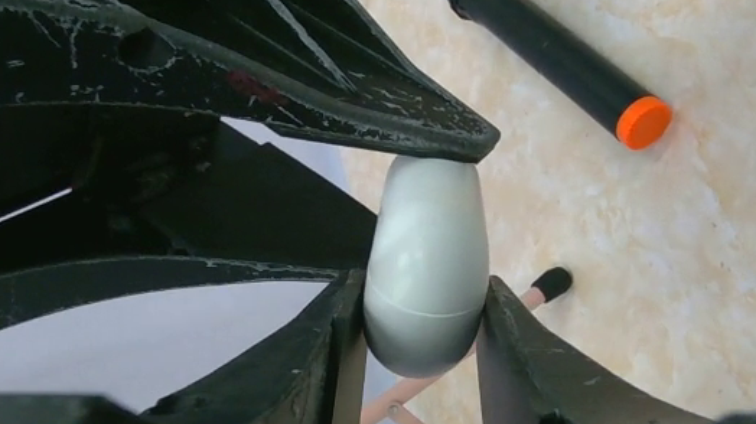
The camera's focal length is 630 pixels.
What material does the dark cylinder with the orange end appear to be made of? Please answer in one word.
Plastic
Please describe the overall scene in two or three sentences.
Black gripper fingers, some of them scratched, extend into view around a smooth, rounded, whitish-grey object. Behind it is a beige, mottled surface on which a dark cylindrical item is resting. A pale bluish-grey area and part of a pinkish, rod-like item with a black tip are also visible.
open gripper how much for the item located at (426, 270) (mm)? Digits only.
23
